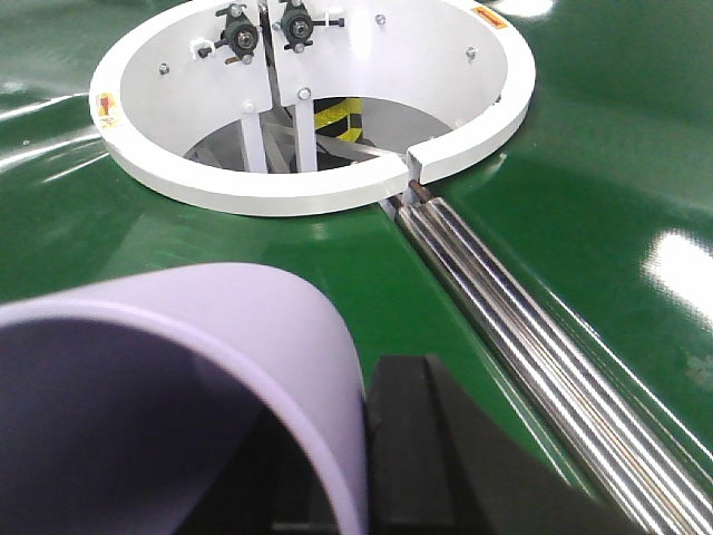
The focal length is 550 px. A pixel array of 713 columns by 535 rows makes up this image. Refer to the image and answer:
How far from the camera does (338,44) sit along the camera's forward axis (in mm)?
1071

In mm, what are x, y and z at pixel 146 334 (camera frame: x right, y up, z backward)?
(-53, -22, -139)

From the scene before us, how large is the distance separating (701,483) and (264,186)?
1.632ft

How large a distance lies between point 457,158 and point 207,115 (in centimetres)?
54.9

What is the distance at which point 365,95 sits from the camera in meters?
1.13

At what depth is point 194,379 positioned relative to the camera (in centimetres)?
15.8

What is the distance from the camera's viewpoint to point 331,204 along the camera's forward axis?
0.64m

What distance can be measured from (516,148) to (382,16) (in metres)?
0.45

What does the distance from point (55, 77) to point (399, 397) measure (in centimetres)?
95.0

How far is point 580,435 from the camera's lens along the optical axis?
47.3cm

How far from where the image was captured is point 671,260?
60.2 centimetres

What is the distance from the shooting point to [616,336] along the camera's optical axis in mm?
538

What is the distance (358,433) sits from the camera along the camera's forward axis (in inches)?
3.66

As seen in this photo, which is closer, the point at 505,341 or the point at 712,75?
the point at 505,341

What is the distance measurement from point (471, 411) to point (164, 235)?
1.933 ft

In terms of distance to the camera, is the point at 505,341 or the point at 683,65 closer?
the point at 505,341

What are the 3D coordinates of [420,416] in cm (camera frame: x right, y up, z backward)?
(1.1, -2.9, -9.5)

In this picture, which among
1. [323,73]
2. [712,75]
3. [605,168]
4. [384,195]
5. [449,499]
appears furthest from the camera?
[323,73]

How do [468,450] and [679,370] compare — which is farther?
[679,370]

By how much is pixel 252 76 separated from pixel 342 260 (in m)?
0.60

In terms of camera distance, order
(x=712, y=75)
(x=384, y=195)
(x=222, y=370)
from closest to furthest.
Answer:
(x=222, y=370), (x=384, y=195), (x=712, y=75)

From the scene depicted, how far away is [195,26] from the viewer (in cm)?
94.1

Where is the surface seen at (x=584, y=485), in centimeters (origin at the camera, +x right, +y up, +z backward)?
(18.3, -19.1, -44.5)
